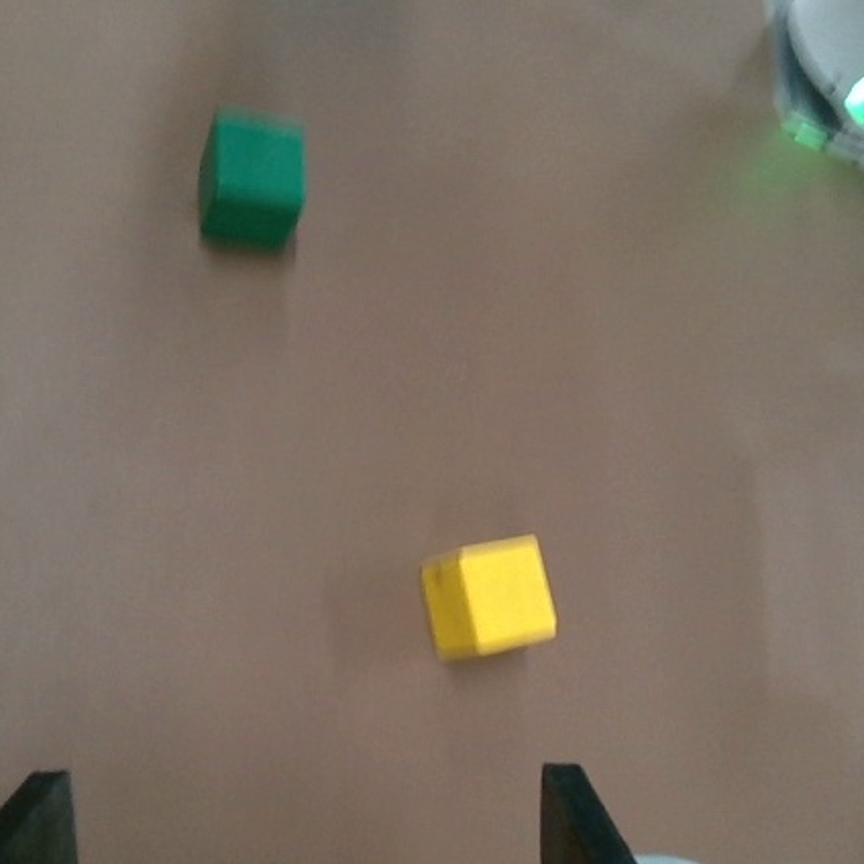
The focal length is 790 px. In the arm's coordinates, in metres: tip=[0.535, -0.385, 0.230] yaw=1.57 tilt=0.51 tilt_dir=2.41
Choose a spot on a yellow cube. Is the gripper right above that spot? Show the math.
Yellow cube: at (488, 591)
Where the gripper would land: (167, 746)
Offset right in the image ≈ 0.158 m
Offset up in the image ≈ 0.075 m
Image right, in the arm's axes = (cos(yaw), sin(yaw)) = (cos(1.57), sin(1.57)) = (0.001, 1.000)
Image up, in the arm's axes = (-sin(yaw), cos(yaw)) = (-1.000, 0.001)
Move = offset right * image right + offset up * image up = 0.158 * (0.001, 1.000) + 0.075 * (-1.000, 0.001) = (-0.075, 0.158) m
New position = tip + move = (0.535, -0.385) + (-0.075, 0.158) = (0.460, -0.227) m
Distance to move = sqrt((-0.075)^2 + 0.158^2) = 0.175 m
Lined up (within 0.02 m)? 0.175 >= 0.02, so no
